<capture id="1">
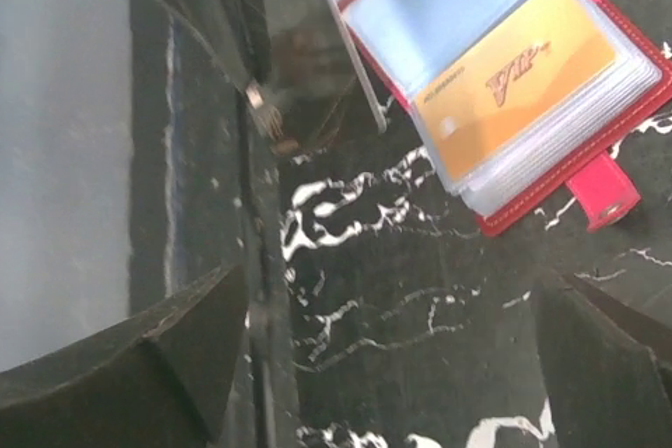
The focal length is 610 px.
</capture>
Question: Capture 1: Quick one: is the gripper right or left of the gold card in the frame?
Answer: left

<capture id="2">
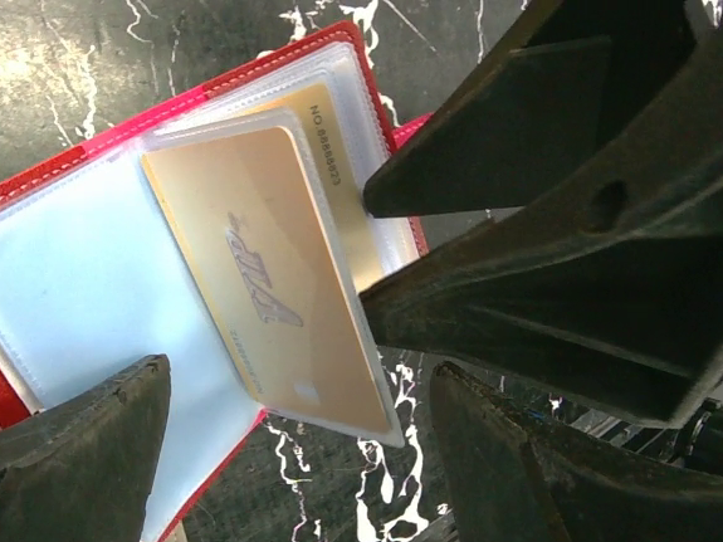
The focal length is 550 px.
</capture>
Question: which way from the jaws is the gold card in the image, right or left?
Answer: left

